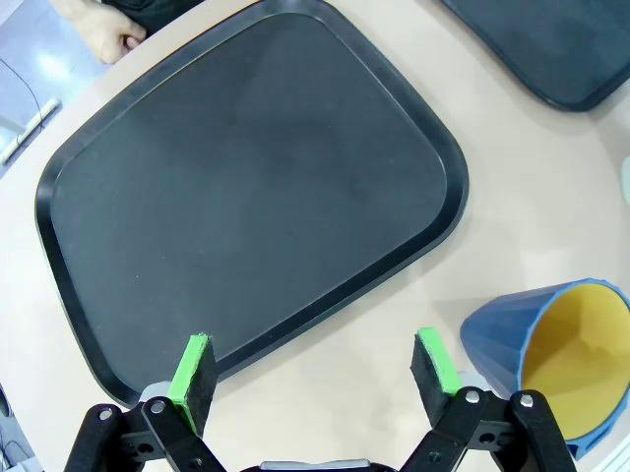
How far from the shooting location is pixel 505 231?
242mm

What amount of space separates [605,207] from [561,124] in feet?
0.273

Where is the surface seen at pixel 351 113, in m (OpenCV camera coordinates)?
(0.029, -0.099, 0.262)

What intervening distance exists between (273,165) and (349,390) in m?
0.176

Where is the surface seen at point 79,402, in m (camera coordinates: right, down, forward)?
(-0.224, 0.153, 0.263)

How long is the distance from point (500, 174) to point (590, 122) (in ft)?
0.407

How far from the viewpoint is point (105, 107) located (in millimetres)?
281

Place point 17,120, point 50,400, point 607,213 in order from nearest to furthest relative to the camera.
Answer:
point 607,213
point 50,400
point 17,120

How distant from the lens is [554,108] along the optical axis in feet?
0.819

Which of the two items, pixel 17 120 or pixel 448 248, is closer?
pixel 448 248

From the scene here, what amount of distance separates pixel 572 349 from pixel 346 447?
17.2 cm

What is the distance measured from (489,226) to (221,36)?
0.926 ft

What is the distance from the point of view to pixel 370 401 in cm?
23.7

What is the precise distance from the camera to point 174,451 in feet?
0.241

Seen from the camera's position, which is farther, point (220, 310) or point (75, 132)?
point (75, 132)

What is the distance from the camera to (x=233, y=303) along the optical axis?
0.254 meters

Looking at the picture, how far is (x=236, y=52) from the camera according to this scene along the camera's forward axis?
28.2cm

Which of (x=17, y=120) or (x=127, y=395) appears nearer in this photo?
(x=127, y=395)

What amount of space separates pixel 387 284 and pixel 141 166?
224 mm

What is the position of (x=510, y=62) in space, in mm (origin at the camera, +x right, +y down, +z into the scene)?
(174, -159, 253)

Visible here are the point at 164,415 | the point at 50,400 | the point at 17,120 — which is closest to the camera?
the point at 164,415

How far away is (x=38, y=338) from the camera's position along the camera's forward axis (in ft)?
0.903

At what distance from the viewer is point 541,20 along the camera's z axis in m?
0.257
